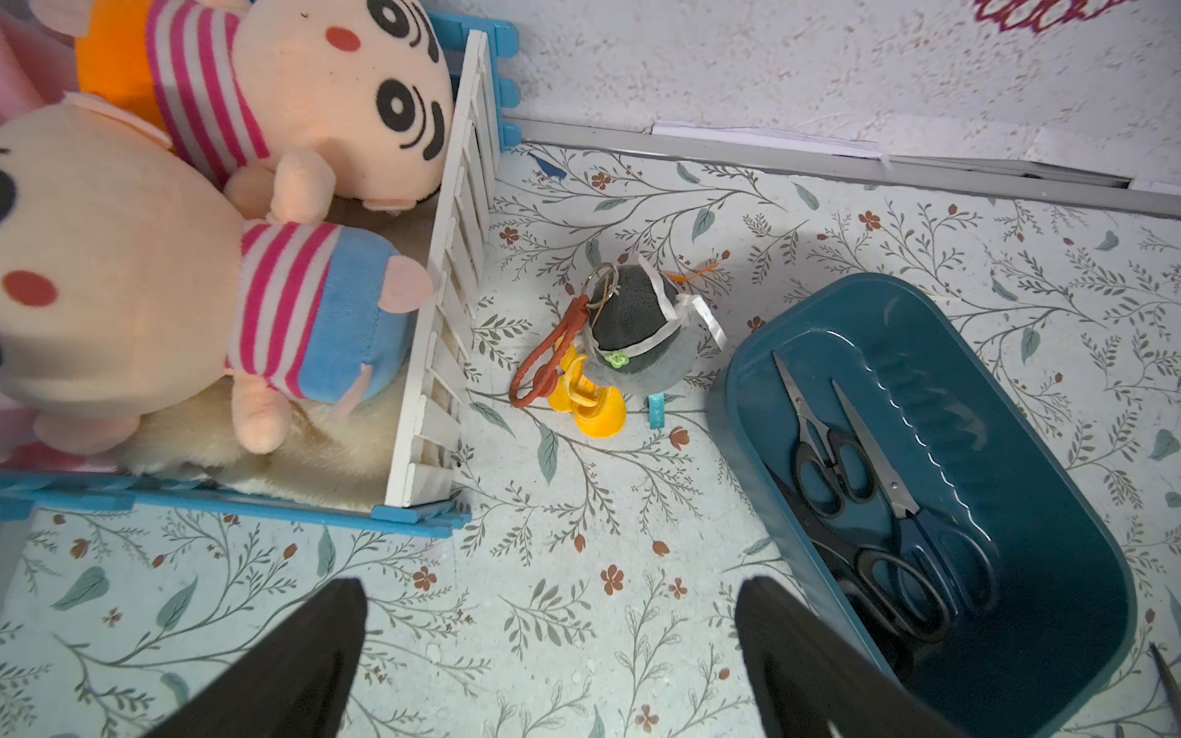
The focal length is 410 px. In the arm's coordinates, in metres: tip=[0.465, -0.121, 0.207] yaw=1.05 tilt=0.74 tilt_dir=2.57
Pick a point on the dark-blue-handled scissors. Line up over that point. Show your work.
Dark-blue-handled scissors: pixel (924, 531)
Spot straight below the gripper: (549, 525)
Offset right in the image ≈ 0.257 m
Offset up in the image ≈ -0.005 m
Image right, in the arm's axes = (cos(yaw), sin(yaw)) = (cos(1.05), sin(1.05)) = (0.498, 0.867)
Image up, in the arm's axes = (-sin(yaw), cos(yaw)) = (-0.867, 0.498)
Move = offset right · image right + offset up · image up = 0.257 · (0.498, 0.867) + (-0.005) · (-0.867, 0.498) = (0.132, 0.220) m
New position = tip + move = (0.465, -0.121) + (0.132, 0.220) = (0.597, 0.099) m
Length of the move = √(0.132² + 0.220²) = 0.257 m
Already lined up (within 0.02 m)? 0.257 ≥ 0.02, so no
